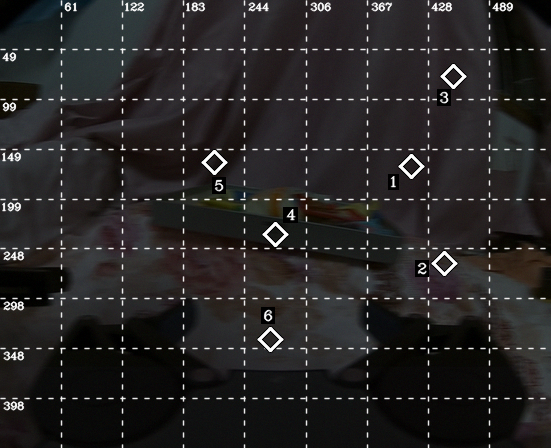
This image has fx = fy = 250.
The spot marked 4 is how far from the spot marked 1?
About 52.5 centimetres
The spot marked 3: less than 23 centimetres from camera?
No
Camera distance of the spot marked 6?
About 25.2 centimetres
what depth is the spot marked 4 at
About 31.1 centimetres
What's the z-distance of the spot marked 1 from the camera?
About 62.1 centimetres
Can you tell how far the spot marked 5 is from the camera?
About 58.3 centimetres
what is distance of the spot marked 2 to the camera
About 33.0 centimetres
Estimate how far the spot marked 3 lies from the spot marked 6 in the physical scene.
About 82.0 centimetres
